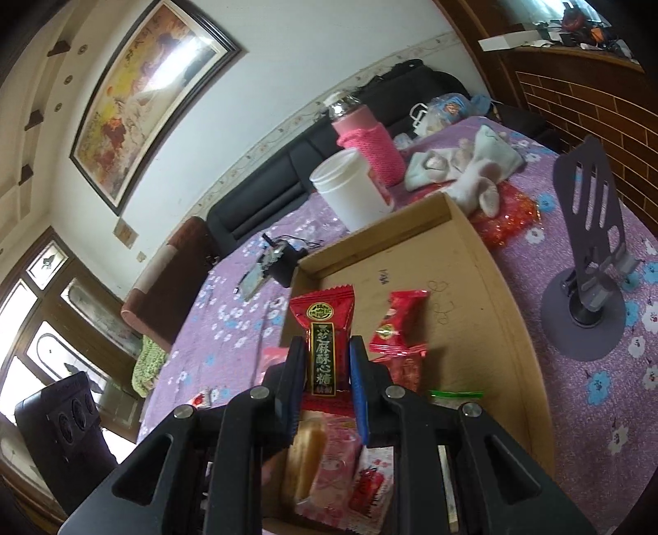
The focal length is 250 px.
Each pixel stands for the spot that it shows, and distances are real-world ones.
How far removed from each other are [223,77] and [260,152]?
2.042 ft

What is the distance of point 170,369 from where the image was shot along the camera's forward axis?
495mm

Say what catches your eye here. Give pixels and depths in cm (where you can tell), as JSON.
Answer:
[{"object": "yellow bar", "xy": [306, 457], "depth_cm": 16.2}, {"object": "box", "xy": [485, 288], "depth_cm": 18.4}, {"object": "green-sealed clear bag", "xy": [454, 397]}, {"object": "rag", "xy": [464, 168]}, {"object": "black label", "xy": [323, 329], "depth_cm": 11.7}, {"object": "grey phone stand", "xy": [583, 268]}]

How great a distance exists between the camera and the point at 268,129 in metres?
1.412

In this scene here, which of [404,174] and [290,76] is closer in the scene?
[404,174]

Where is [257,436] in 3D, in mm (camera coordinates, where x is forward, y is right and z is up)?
(63, -21, -48)

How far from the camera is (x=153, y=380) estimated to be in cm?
169.5

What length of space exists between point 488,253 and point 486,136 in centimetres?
18.2

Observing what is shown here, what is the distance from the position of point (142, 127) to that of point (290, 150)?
1.288 meters

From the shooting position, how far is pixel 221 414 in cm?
7.0

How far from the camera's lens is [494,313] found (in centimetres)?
16.7

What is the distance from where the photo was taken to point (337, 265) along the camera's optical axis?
1.061 feet

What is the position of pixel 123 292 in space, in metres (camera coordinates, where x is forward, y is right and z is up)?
(2.648, -2.797, -0.220)

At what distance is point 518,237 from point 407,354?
0.156m

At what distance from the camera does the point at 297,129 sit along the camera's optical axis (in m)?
1.408

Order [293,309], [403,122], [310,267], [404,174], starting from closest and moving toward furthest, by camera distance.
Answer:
[293,309], [310,267], [404,174], [403,122]

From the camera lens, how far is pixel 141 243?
2.081 m

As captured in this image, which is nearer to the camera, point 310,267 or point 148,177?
point 310,267
